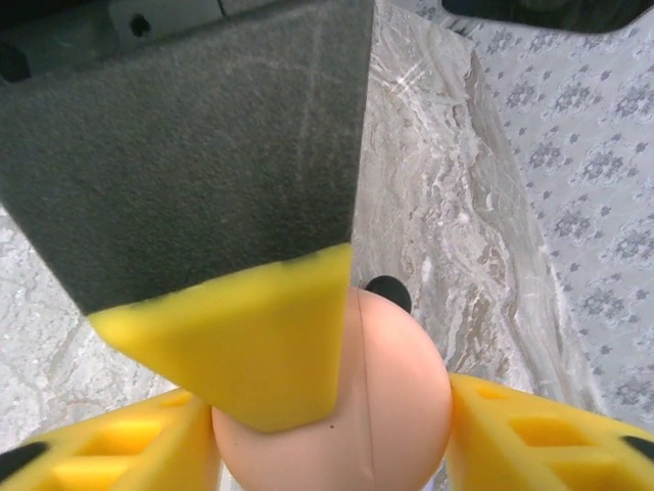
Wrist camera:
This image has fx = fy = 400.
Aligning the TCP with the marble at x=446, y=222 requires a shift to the right.
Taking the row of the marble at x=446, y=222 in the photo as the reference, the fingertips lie below it.
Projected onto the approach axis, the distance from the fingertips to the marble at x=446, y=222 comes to 37.3 cm.
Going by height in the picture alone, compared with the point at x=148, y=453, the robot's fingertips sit higher.
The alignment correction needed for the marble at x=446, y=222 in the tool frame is 13.8 cm right and 11.3 cm down.
